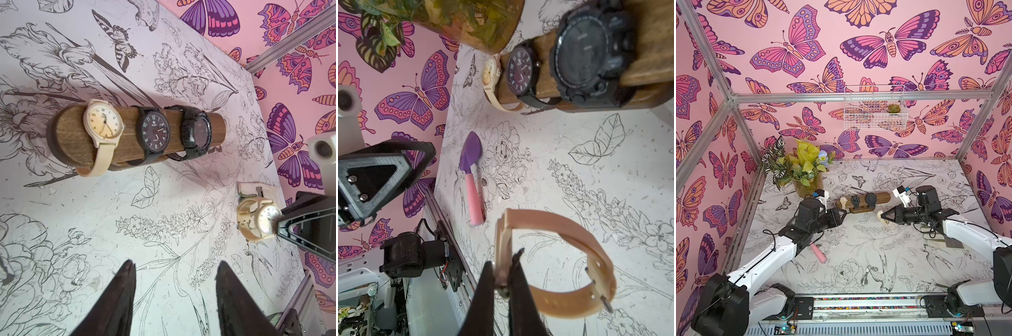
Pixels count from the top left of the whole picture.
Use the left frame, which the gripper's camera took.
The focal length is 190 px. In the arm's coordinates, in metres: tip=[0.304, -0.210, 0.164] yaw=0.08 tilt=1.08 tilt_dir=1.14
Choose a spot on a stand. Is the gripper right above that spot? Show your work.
Stand: pixel (72, 136)
Going straight down, the gripper lands at: (78, 261)
Gap right in the image ≈ -0.047 m
Gap up in the image ≈ 0.086 m
Image right, in the arm's axes = (cos(yaw), sin(yaw)) = (cos(0.08), sin(0.08)) = (0.997, 0.080)
Image up, in the arm's axes = (-sin(yaw), cos(yaw)) = (-0.080, 0.997)
Move = gap right * image right + gap up * image up = -0.047 * (0.997, 0.080) + 0.086 * (-0.080, 0.997) = (-0.054, 0.082) m
New position = tip + move = (0.304, -0.210) + (-0.054, 0.082) = (0.250, -0.128) m
Distance to move = sqrt((-0.054)^2 + 0.082^2) = 0.098 m
Lined up (within 0.02 m)? 0.098 >= 0.02, so no
